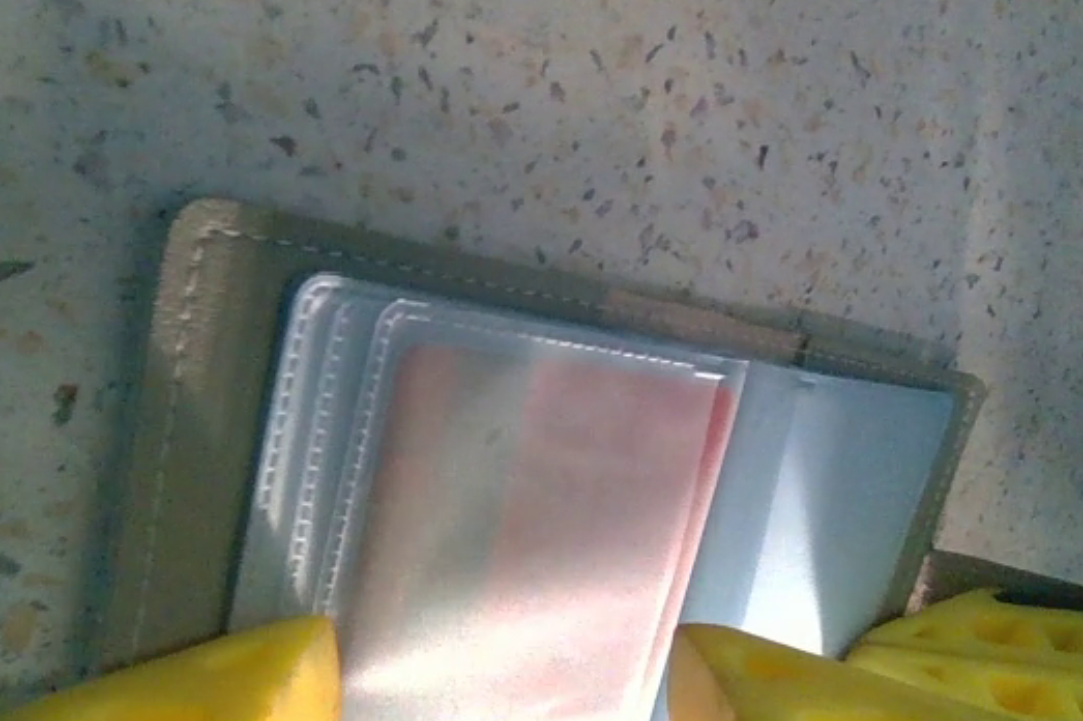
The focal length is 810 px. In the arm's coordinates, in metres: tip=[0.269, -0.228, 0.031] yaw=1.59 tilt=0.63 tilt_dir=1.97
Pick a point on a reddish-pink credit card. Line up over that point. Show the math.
Reddish-pink credit card: at (553, 496)
Going straight down, the gripper lands at: (446, 616)
Gap right in the image ≈ 0.016 m
Gap up in the image ≈ 0.013 m
Image right, in the arm's axes = (cos(yaw), sin(yaw)) = (cos(1.59), sin(1.59)) = (-0.019, 1.000)
Image up, in the arm's axes = (-sin(yaw), cos(yaw)) = (-1.000, -0.019)
Move = gap right · image right + gap up · image up = 0.016 · (-0.019, 1.000) + 0.013 · (-1.000, -0.019) = (-0.013, 0.016) m
Goal = tip + move = (0.269, -0.228) + (-0.013, 0.016) = (0.256, -0.212) m
Length of the move = √((-0.013)² + 0.016²) = 0.021 m
Already lined up (within 0.02 m)? 0.021 ≥ 0.02, so no
